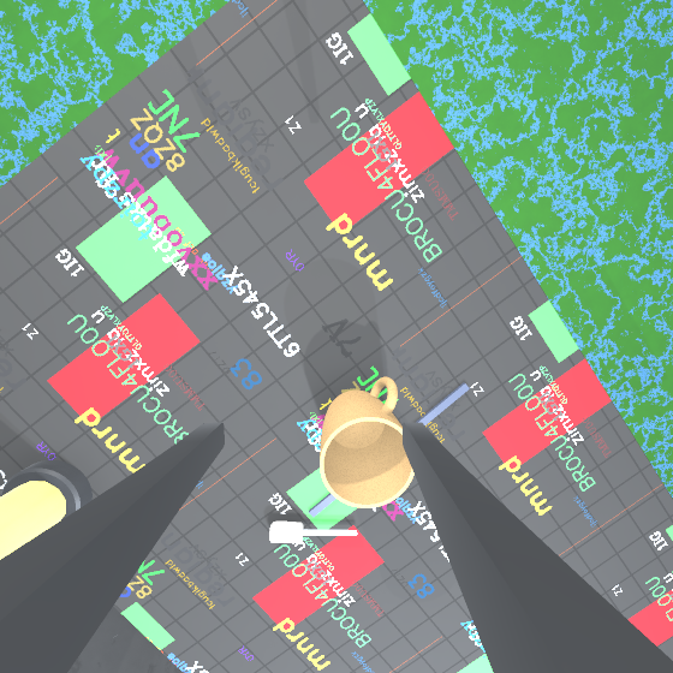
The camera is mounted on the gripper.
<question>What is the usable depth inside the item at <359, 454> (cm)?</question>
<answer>9</answer>
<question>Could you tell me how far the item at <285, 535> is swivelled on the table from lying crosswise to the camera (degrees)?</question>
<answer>3</answer>
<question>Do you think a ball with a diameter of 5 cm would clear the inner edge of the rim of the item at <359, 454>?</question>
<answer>yes</answer>
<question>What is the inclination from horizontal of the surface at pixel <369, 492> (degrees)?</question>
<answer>89</answer>
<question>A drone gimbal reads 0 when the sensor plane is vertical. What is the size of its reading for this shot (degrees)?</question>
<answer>83</answer>
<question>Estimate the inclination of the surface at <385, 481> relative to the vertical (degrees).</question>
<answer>1</answer>
